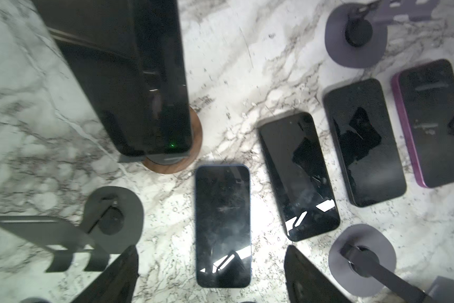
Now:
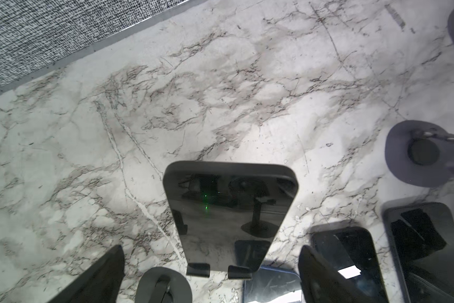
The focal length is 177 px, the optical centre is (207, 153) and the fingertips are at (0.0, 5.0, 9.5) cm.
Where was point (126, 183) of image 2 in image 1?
[53, 103]
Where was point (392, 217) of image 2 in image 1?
[331, 98]
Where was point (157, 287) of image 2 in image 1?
[102, 203]
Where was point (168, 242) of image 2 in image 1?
[112, 160]
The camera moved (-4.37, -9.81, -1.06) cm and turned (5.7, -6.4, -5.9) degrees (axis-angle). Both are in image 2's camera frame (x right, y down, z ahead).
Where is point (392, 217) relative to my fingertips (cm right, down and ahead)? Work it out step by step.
In image 1: (331, 98)
Lens distortion: small, but non-square pixels can throw off triangulation
Depth ≈ 21.6 cm
Right of the camera ≈ 22.5 cm
Down from the camera ≈ 7.3 cm
Offset = (right, down, depth) - fingertips = (22.5, 7.3, 21.6) - (0.0, 5.0, 9.5) = (22.5, 2.3, 12.1) cm
If I closed now, would that point be between the fingertips? no
